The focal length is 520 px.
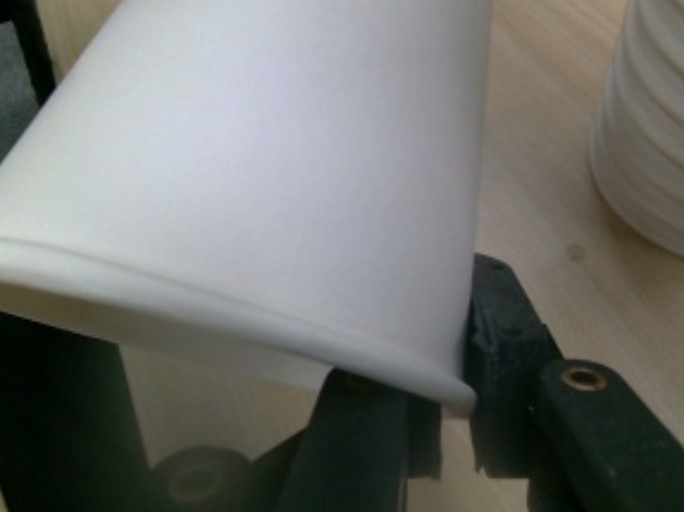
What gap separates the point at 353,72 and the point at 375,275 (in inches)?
1.21

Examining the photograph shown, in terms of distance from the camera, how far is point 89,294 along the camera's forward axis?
0.213ft

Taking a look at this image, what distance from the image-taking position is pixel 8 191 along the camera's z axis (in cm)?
7.4

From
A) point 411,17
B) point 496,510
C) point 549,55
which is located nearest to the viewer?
point 411,17

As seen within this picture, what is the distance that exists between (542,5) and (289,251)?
0.202m

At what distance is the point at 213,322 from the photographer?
0.066m

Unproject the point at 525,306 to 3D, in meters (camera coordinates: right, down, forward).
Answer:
(0.031, 0.009, 0.085)

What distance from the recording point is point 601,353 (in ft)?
0.475

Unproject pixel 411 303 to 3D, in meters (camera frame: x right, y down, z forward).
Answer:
(0.011, 0.007, 0.078)

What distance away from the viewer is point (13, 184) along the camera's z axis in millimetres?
74

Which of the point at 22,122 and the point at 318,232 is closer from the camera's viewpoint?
the point at 318,232

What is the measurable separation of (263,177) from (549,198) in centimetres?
13.0

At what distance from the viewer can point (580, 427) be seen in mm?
59

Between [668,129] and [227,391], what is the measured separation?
14.9 centimetres

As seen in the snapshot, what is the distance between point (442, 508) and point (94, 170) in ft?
0.391

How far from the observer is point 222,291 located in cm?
6.7

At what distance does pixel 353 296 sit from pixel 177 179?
0.028 metres

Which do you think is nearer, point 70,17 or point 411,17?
point 411,17

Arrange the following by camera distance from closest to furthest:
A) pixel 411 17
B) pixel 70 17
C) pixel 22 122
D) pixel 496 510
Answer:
pixel 411 17 < pixel 496 510 < pixel 70 17 < pixel 22 122

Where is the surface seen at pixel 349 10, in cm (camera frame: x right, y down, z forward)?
(0.1, -3.8, 8.1)

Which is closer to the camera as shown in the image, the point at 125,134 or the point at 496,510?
the point at 125,134

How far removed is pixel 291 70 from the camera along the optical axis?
76 mm

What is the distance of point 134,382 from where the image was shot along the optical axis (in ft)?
0.588
